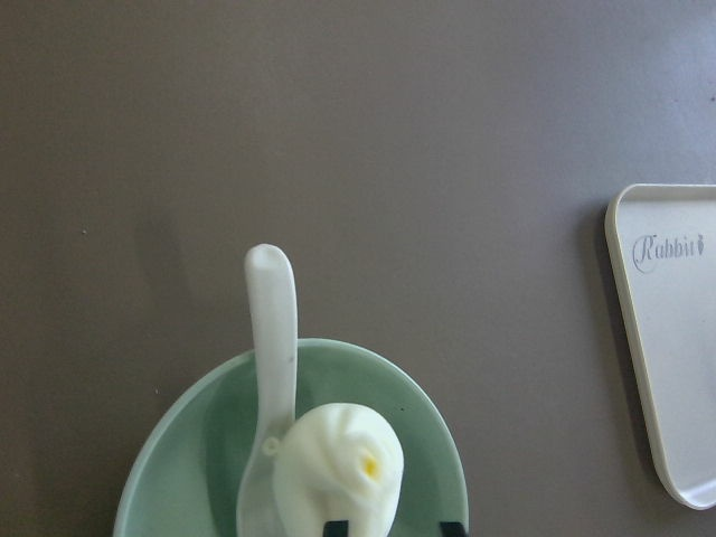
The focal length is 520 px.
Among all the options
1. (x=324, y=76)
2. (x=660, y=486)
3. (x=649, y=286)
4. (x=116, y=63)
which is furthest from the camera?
(x=649, y=286)

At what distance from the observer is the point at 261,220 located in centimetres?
26.2

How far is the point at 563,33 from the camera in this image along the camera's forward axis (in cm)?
38.9

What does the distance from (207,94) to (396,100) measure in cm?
11.1

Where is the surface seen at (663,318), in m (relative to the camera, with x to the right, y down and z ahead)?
(0.220, 0.034, 0.374)

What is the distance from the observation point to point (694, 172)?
16.80 inches

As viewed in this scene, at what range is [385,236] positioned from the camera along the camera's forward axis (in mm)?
290

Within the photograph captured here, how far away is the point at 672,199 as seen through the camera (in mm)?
400

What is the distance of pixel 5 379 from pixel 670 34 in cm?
54.1

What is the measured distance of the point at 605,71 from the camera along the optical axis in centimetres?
40.2

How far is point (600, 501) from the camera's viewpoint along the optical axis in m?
0.32

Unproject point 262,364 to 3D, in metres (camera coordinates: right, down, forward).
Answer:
(-0.036, 0.035, 0.194)

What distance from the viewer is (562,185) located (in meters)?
0.36

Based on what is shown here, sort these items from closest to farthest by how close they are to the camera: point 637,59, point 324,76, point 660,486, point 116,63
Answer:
1. point 116,63
2. point 324,76
3. point 660,486
4. point 637,59

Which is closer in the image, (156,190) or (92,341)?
(92,341)

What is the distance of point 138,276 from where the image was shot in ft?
0.76

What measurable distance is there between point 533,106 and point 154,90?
0.807ft

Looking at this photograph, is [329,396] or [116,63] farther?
[116,63]

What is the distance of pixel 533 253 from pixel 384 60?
0.15 metres

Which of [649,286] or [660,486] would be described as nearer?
[660,486]

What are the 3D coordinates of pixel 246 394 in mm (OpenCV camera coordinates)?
(-46, 51, 215)

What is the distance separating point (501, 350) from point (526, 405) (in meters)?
0.04

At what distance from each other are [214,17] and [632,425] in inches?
13.97
